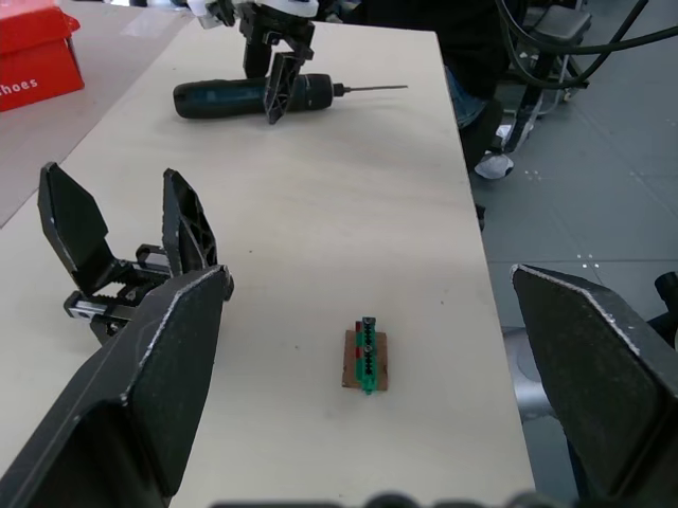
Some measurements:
Is the spot at pixel (323, 287) at less than 13 centimetres from the camera? True or false? False.
Where in the image do you see the electric screwdriver, and how far from the camera (in centimeters)? Write 'n/a' for anything that's not in the picture. (254, 96), 44.6 centimetres
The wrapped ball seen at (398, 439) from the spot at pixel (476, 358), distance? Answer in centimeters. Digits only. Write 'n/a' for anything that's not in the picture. n/a
